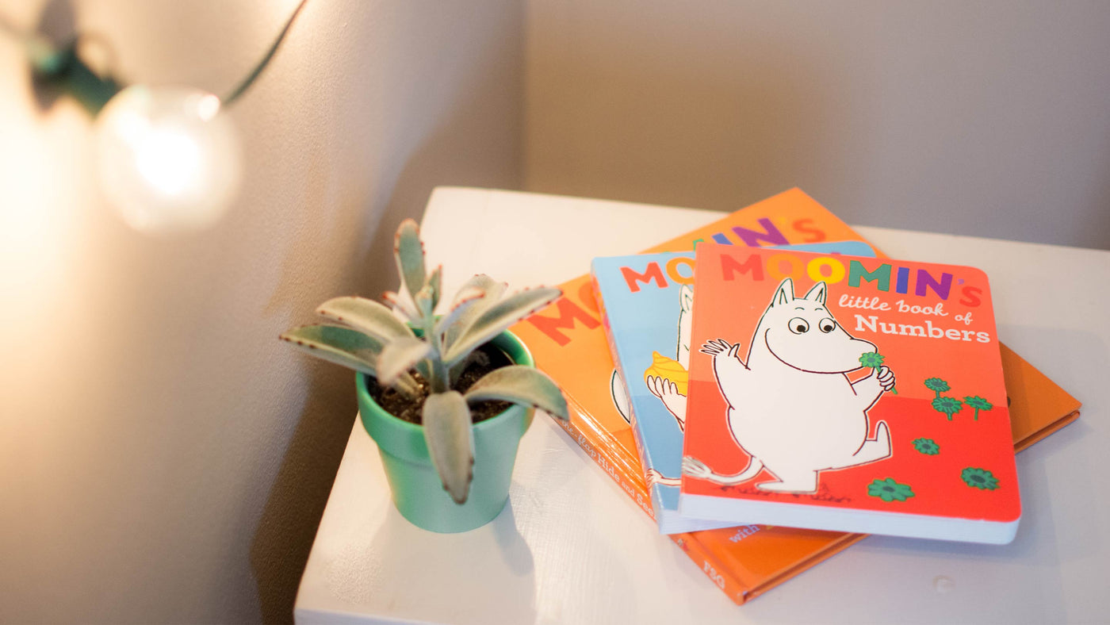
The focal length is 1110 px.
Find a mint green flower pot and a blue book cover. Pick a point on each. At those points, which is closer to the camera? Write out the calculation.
Mint green flower pot: pixel (422, 472), depth ≈ 45.2 cm
Blue book cover: pixel (660, 358), depth ≈ 53.6 cm
Comparison: 45.2 < 53.6
Answer: mint green flower pot
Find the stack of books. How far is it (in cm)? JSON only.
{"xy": [793, 394], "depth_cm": 50.2}
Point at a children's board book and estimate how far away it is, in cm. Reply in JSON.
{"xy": [614, 442], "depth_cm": 51.2}
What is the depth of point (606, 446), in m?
0.511
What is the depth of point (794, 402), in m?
0.500
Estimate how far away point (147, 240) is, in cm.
40.4
